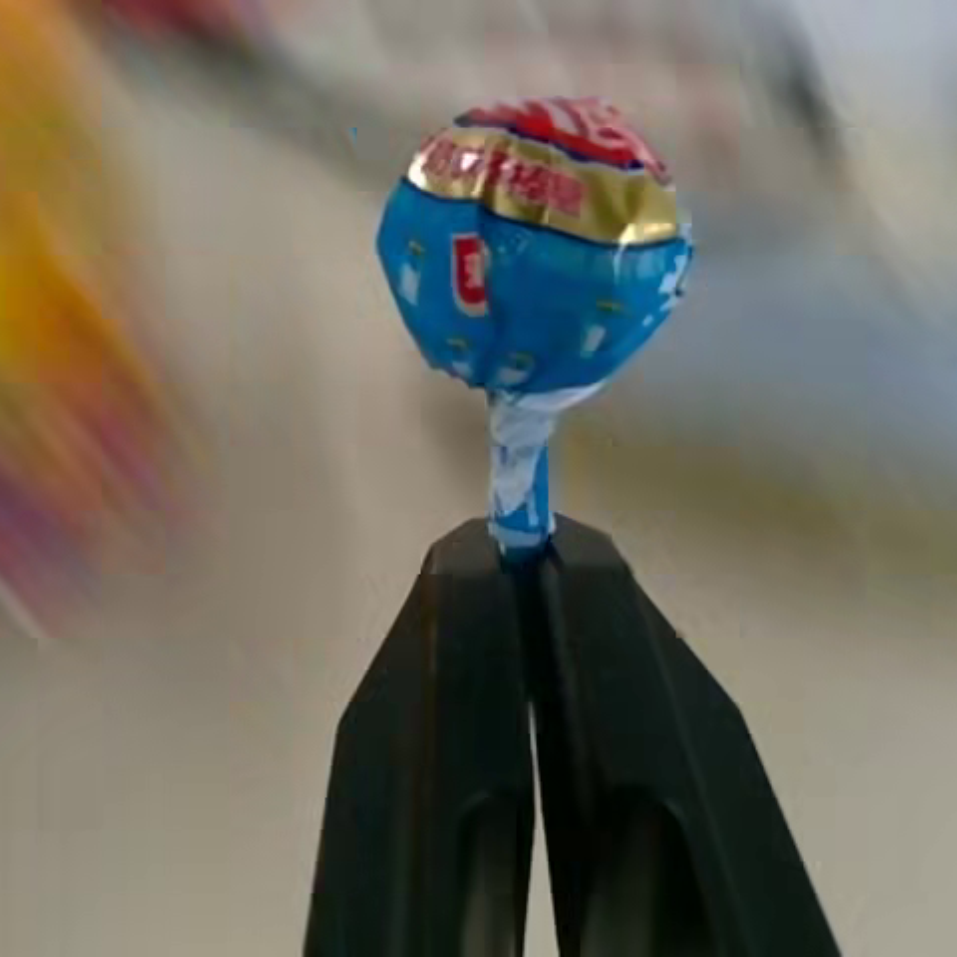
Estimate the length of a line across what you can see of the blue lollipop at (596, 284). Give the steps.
Actual size ~ 3.1 cm
Edges: (426, 360), (691, 243)
Size in pixels = sqrt((691 - 426)**2 + (360 - 243)**2) = 290 px
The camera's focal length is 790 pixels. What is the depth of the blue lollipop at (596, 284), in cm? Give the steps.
Depth = focal length * actual size / size in pixels = 790 * 3.1 / 290 = 8.4 cm
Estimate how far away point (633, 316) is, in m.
0.08
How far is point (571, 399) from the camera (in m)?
0.08
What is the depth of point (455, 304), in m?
0.08
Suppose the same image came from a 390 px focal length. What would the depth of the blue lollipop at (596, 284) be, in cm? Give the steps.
Depth = focal length * actual size / size in pixels = 390 * 3.1 / 290 = 4.2 cm
